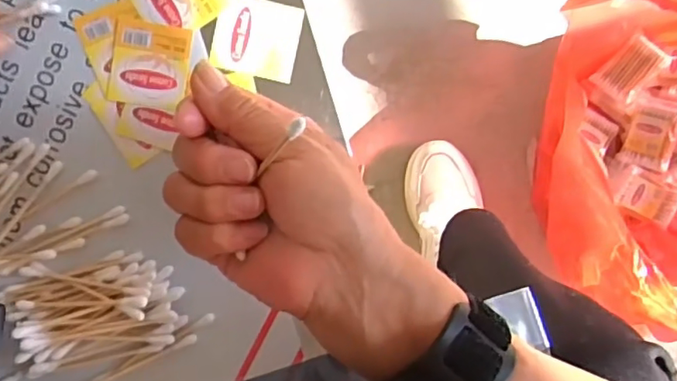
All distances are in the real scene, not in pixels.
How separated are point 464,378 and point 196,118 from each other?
15.4 cm

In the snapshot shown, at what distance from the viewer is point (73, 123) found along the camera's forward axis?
12.18 inches

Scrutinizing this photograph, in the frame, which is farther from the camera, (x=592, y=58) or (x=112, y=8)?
(x=592, y=58)

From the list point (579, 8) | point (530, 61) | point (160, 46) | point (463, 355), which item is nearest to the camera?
point (463, 355)

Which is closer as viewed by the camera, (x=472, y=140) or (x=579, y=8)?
(x=579, y=8)

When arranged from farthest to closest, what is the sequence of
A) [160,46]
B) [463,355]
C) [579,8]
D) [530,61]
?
[530,61]
[579,8]
[160,46]
[463,355]

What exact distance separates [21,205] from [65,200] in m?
0.023

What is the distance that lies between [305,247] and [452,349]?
0.238 feet

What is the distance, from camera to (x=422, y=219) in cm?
69.3

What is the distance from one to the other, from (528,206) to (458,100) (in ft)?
0.560

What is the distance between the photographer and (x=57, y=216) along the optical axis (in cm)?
30.9

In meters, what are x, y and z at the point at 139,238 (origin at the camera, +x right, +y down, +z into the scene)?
(-0.106, 0.026, 0.310)

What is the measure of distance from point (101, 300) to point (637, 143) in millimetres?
618

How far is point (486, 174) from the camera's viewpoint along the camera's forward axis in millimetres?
762

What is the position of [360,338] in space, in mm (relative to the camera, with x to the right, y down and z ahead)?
(9, 62, 236)

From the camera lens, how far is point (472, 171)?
2.434 ft

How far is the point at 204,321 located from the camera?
31.0cm

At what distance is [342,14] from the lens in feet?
2.513

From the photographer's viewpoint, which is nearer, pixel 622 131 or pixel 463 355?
pixel 463 355

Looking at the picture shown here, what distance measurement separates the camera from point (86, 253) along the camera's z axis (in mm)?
310

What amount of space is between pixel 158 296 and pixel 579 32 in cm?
58.0

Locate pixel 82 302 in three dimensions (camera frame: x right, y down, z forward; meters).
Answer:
(-0.130, 0.057, 0.297)

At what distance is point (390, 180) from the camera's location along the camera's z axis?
0.775 metres
